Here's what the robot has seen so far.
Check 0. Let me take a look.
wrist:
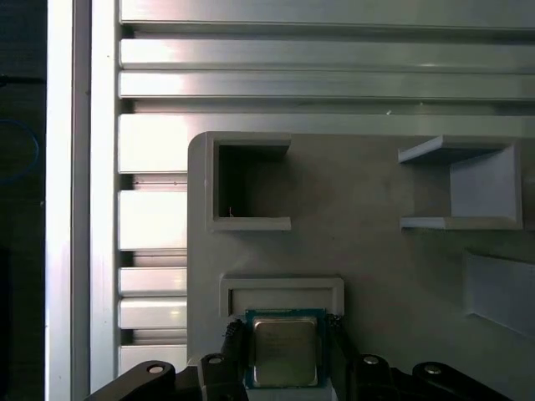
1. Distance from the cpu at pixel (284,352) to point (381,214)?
Approx. 8.2 centimeters.
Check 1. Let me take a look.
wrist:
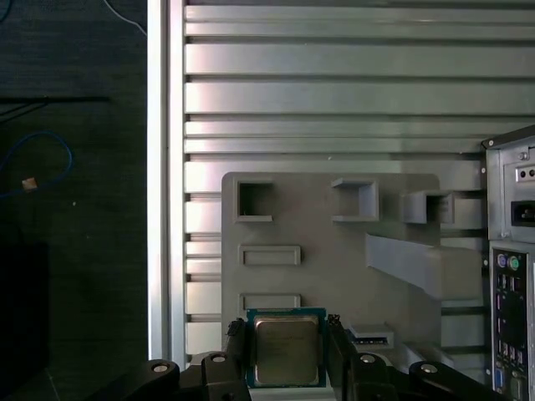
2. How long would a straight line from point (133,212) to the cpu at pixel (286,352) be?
Approx. 113.5 centimeters.
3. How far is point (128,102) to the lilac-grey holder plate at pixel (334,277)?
Approx. 112.2 centimeters.
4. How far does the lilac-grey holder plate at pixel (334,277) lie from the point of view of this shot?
Approx. 32.3 centimeters.
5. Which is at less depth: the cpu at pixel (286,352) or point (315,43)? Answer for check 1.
The cpu at pixel (286,352).
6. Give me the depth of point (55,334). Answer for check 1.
Approx. 114.3 centimeters.
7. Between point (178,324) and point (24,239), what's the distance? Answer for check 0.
Approx. 108.2 centimeters.
